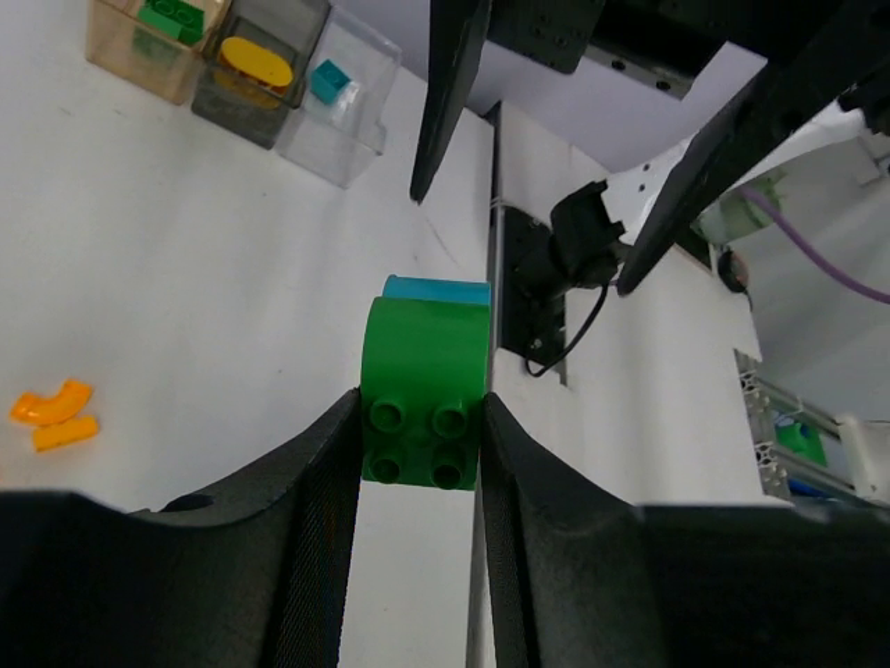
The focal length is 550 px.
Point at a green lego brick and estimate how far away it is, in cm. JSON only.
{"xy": [424, 355], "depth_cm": 13.7}
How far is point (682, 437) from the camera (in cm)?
71.7
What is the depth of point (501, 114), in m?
0.740
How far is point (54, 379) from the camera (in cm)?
33.6
